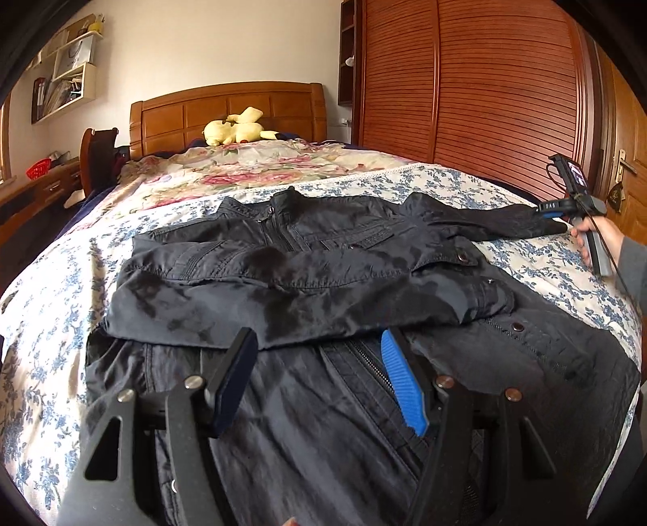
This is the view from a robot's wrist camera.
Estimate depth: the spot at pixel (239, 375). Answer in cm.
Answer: 8.6
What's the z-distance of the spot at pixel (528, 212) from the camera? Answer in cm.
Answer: 44.1
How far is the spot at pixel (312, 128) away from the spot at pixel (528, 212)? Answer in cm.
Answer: 164.4
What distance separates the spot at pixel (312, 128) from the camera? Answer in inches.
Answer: 65.8
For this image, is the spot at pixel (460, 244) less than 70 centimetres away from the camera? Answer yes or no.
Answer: Yes.
